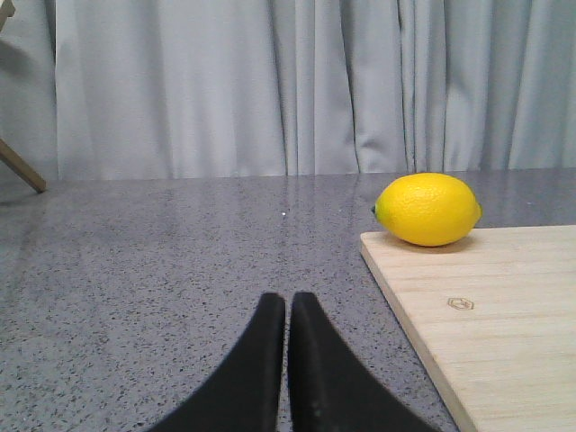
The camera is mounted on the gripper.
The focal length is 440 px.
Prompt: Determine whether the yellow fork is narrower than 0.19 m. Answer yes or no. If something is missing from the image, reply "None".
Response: None

Prompt: Can you estimate how wide the lemon actually is, in meters? If something is missing from the image, reply "None".
Response: To fit around the lemon, the fingers should spread 0.08 m.

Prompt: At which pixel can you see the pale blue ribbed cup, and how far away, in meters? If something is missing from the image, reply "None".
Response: None

